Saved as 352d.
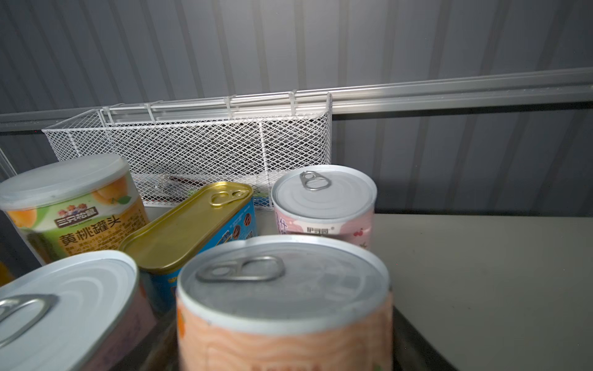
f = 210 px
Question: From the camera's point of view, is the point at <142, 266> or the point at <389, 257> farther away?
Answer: point at <389, 257>

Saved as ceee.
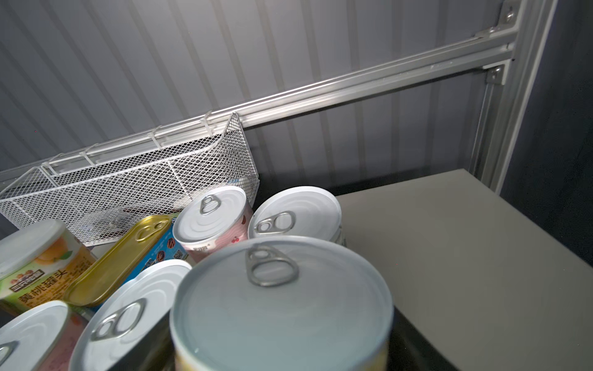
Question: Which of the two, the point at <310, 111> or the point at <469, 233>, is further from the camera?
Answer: point at <310, 111>

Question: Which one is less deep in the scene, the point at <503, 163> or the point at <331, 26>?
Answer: point at <331, 26>

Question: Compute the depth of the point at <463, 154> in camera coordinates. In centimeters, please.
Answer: 36.5

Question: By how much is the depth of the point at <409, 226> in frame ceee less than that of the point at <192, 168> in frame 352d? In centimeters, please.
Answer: 4.9

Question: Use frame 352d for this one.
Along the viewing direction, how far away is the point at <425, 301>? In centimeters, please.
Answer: 13.5

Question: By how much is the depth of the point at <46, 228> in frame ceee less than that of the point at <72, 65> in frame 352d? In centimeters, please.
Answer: 16.0

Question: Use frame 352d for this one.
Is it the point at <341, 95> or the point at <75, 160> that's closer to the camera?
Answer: point at <75, 160>

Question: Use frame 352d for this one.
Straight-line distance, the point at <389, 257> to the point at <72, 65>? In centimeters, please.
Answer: 56.8

